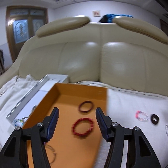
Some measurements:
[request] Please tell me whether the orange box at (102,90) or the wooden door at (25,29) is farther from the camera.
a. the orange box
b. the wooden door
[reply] b.
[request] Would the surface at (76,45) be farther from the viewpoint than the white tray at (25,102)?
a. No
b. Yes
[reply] b.
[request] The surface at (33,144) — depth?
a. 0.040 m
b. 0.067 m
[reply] a.
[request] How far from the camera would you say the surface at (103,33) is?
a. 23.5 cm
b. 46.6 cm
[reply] b.
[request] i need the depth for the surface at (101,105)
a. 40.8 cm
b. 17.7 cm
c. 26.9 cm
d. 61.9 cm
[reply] c.
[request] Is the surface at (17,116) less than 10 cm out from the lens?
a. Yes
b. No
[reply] b.
